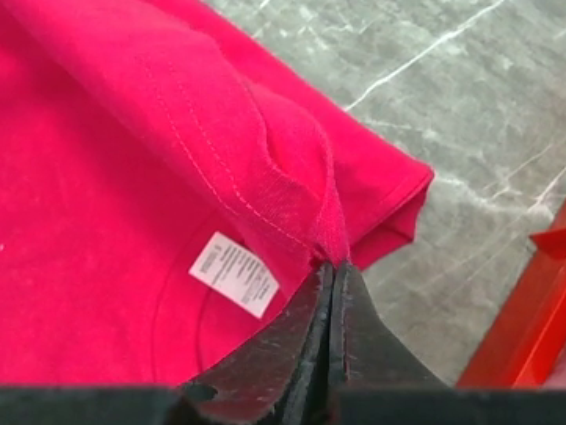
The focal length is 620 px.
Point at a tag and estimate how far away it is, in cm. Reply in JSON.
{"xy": [228, 268], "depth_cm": 30.3}
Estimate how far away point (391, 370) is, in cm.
8.4
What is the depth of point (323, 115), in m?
0.329
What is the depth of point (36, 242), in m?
0.275
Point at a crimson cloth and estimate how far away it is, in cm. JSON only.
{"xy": [60, 124], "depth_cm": 28.5}
